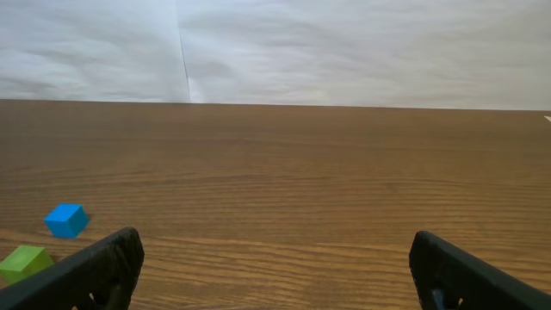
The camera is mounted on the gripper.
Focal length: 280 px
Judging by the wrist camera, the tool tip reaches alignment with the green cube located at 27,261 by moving down.
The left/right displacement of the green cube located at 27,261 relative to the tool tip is 23 cm left.
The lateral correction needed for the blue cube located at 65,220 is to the left.
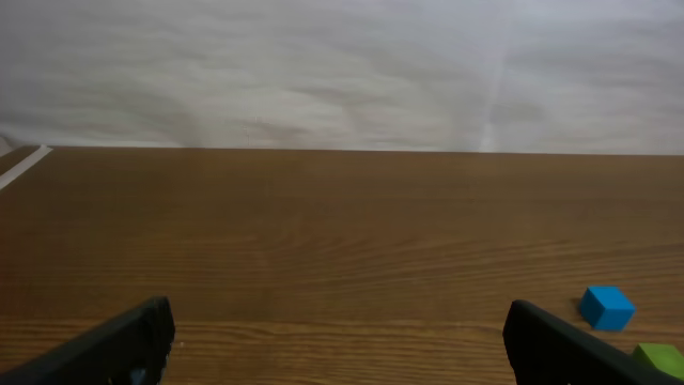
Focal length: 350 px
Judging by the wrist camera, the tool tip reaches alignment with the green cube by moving down.
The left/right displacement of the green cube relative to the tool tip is 23 cm right.
